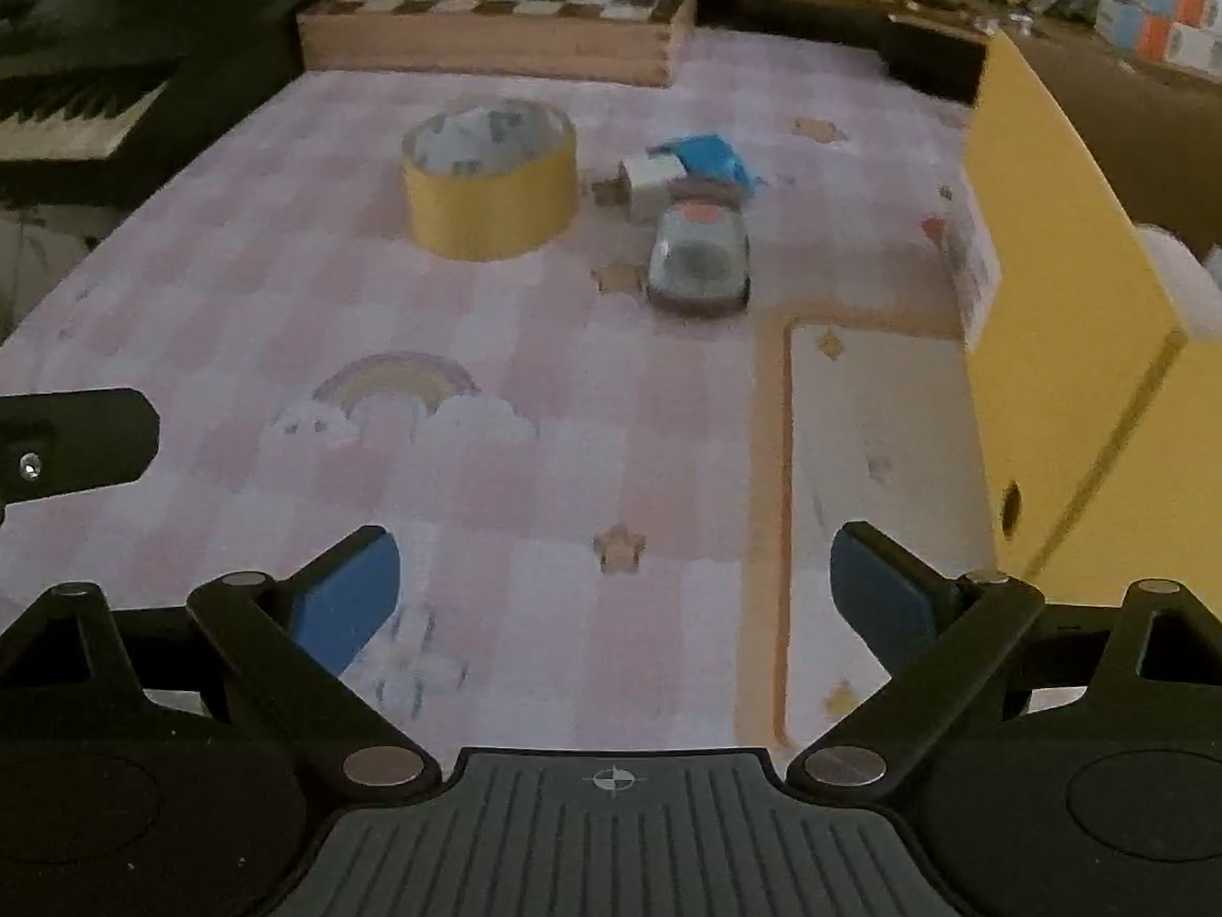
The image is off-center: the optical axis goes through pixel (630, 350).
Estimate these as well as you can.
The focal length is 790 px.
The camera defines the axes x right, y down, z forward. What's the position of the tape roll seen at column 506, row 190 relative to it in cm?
(-4.9, -6.9, 33.9)
